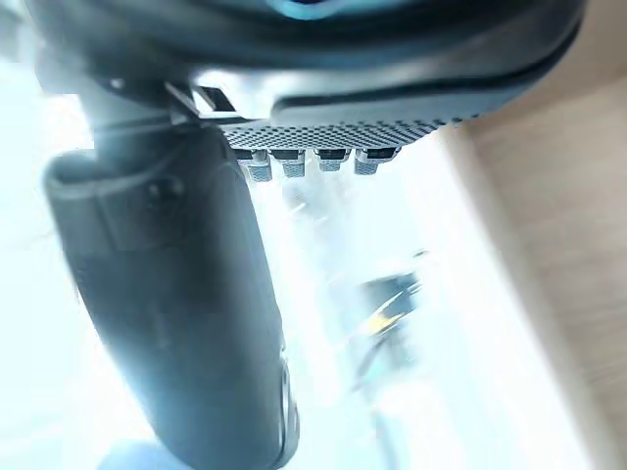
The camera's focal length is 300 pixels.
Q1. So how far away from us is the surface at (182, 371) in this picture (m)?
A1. 0.066 metres

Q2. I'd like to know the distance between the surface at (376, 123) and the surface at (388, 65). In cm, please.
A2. 1.9 centimetres

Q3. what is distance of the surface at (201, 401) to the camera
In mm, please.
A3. 72 millimetres

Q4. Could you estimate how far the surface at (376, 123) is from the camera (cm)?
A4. 6.6 centimetres

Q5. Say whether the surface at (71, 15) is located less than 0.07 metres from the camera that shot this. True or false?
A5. true

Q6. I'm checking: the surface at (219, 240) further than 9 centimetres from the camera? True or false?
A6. false

